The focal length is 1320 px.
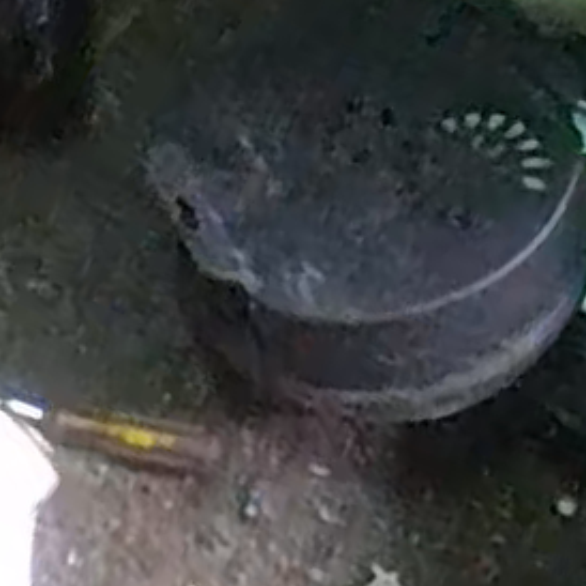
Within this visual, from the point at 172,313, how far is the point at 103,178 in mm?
67

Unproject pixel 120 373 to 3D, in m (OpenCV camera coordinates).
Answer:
(-0.075, 0.034, 0.582)

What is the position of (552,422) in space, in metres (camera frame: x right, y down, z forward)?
(0.110, 0.054, 0.575)

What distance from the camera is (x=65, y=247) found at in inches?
23.13

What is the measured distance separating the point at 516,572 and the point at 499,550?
0.41 inches

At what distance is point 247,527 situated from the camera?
55.5 centimetres

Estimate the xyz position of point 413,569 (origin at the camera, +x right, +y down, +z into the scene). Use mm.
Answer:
(49, 111, 555)

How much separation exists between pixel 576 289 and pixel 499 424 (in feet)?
0.344

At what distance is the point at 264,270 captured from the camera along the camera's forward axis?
465mm

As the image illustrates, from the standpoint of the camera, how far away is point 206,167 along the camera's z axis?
0.494 metres

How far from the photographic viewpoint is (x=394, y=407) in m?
0.489

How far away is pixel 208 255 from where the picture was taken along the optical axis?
0.468m

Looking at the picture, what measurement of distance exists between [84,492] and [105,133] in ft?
0.502

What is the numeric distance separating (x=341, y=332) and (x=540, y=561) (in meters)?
0.161

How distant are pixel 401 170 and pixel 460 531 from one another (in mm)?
165

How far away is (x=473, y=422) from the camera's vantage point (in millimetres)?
575

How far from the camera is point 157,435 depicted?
1.786ft

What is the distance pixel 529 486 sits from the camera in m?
0.571
